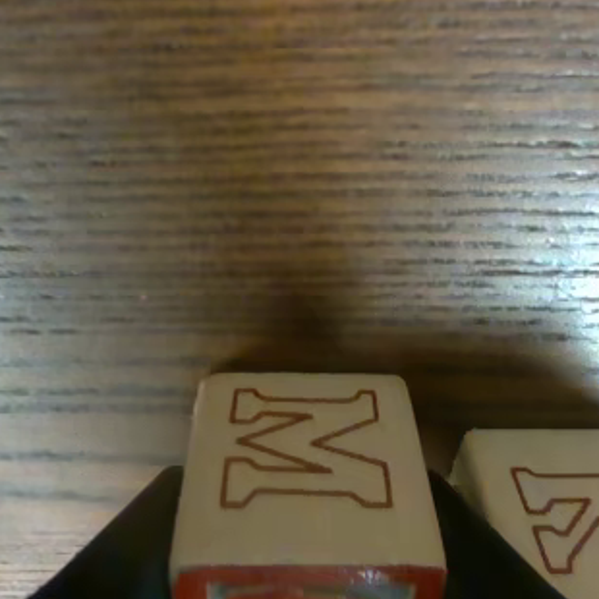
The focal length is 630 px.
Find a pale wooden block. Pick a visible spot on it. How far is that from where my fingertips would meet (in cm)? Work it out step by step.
Where the fingertips would meet: pixel (296, 500), depth ≈ 9.5 cm
Pale wooden block: pixel (306, 524), depth ≈ 6.8 cm
Ahead = object depth − fingertip depth = 6.8 − 9.5 = -2.7 cm
Right of the fingertips ≈ 0.1 cm
Down from the fingertips ≈ -0.7 cm
Straight-line distance = √(ahead² + right² + down²) = √((-2.7)² + 0.1² + (-0.7)²) = 2.8 cm
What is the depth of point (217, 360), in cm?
9.0
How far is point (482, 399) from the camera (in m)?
0.09
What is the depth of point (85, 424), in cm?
9.6
